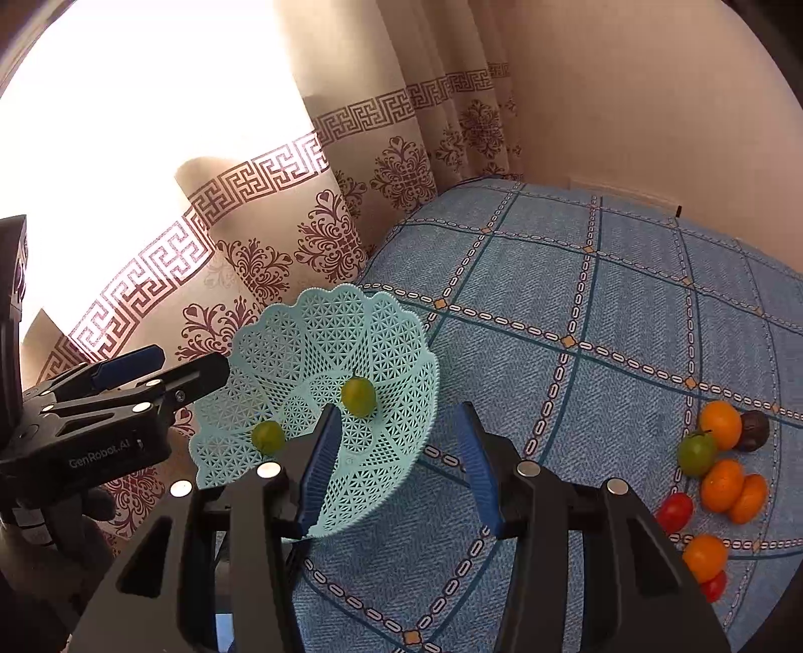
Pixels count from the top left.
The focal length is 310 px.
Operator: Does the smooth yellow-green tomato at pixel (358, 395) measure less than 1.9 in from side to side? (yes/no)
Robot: yes
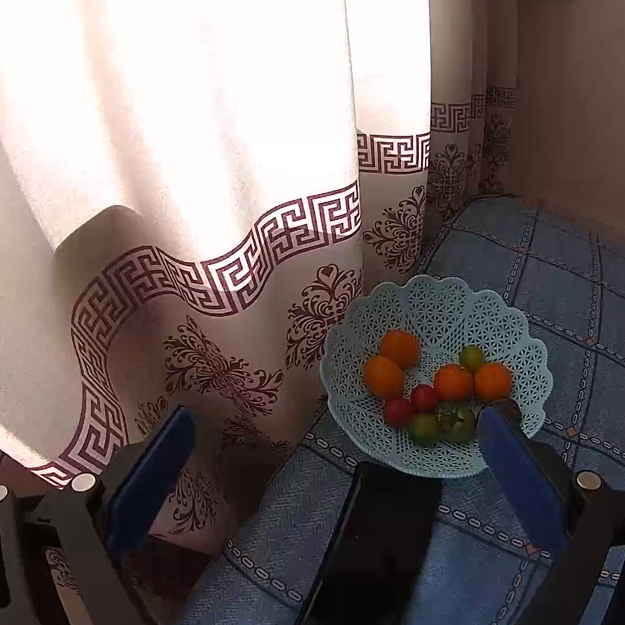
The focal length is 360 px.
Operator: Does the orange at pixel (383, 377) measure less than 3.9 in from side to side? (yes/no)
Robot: yes
